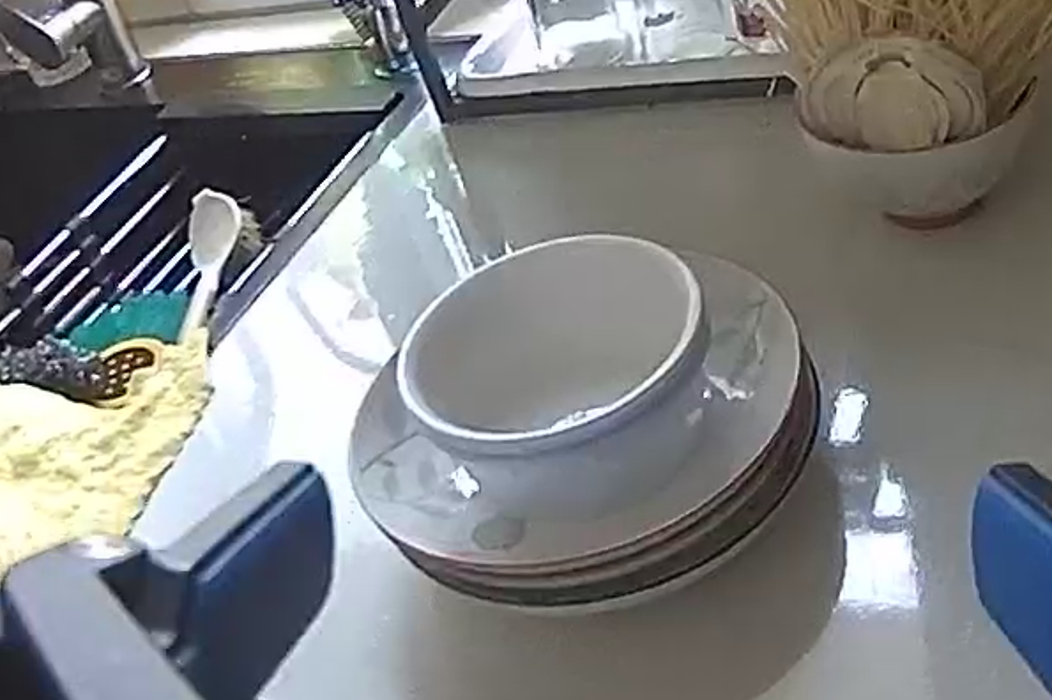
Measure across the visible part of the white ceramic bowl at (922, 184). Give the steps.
True size ≈ 8.8 cm
Edge pixels: (828, 183), (1017, 153)
Size in pixels = sqrt((1017 - 828)^2 + (183 - 153)^2) = 191 px
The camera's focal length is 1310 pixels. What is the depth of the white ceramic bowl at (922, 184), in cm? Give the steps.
Depth = focal length * true size / size in pixels = 1310 * 8.8 / 191 = 60.4 cm
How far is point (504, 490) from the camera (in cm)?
45.3
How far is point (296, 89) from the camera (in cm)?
95.5
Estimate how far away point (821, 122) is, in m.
0.593
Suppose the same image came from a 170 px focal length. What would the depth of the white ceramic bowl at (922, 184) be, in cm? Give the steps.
Depth = focal length * true size / size in pixels = 170 * 8.8 / 191 = 7.8 cm
